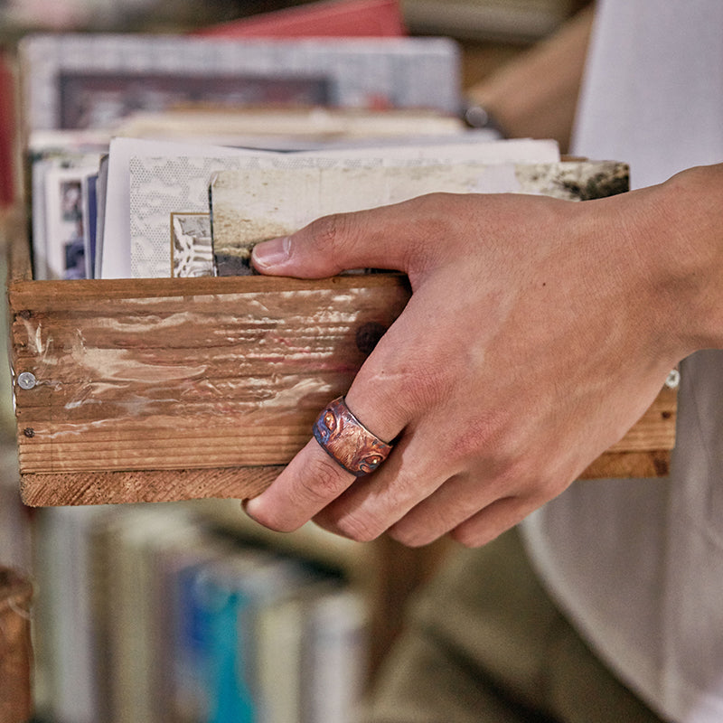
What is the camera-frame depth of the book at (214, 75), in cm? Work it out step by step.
Opposite edges: (22, 84), (461, 64)
Actual span parallel to the image plane ~ 21.0 cm
Span in the image = sqrt((461 - 22)**2 + (84 - 64)**2) = 439 px
Focal length ~ 2210 px
Distance from the camera = focal length * actual span / span in the image = 2210 * 21.0 / 439 = 105.7 cm
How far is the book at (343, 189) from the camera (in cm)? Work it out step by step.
Opposite edges: (211, 226), (629, 178)
Actual span parallel to the image plane ~ 14.1 cm
Span in the image = sqrt((629 - 211)**2 + (226 - 178)**2) = 421 px
Distance from the camera = focal length * actual span / span in the image = 2210 * 14.1 / 421 = 74.0 cm
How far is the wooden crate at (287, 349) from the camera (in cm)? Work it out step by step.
Opposite edges: (12, 391), (676, 391)
Actual span parallel to the image plane ~ 21.9 cm
Span in the image = 676 - 12 = 664 px
Distance from the camera = focal length * actual span / span in the image = 2210 * 21.9 / 664 = 72.9 cm
